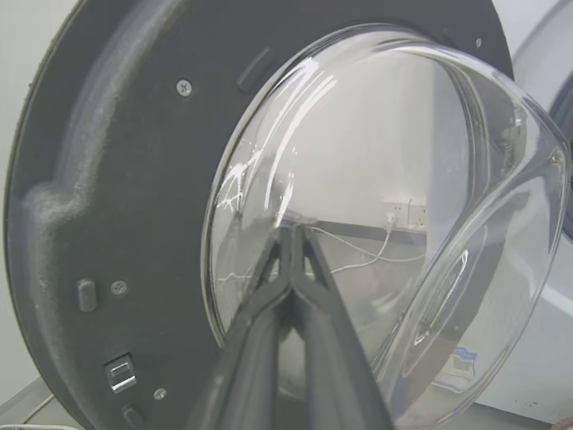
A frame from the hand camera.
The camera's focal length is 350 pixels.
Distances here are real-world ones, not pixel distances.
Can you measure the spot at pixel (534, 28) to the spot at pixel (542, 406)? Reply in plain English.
From the spot at pixel (534, 28) to the spot at pixel (542, 406) it is 56.3 centimeters.

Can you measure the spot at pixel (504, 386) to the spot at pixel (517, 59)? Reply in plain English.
From the spot at pixel (504, 386) to the spot at pixel (517, 59) it is 50.6 centimeters.

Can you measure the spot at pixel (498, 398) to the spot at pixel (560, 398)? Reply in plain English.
From the spot at pixel (498, 398) to the spot at pixel (560, 398) it is 9.1 centimeters.

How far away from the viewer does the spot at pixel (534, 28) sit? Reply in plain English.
The spot at pixel (534, 28) lies at roughly 36.7 centimeters from the camera.

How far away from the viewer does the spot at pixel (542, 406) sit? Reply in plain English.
The spot at pixel (542, 406) lies at roughly 54.0 centimeters from the camera.

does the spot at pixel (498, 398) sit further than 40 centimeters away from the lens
yes

